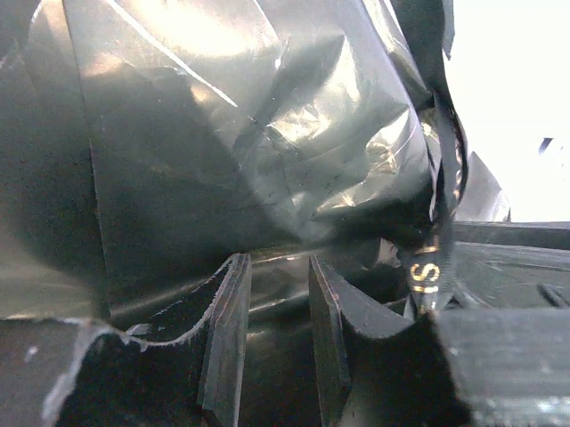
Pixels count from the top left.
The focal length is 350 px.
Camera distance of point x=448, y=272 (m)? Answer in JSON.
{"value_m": 0.144}

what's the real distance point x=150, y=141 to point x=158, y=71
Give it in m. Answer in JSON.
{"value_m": 0.021}

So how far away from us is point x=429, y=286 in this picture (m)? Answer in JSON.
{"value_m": 0.148}

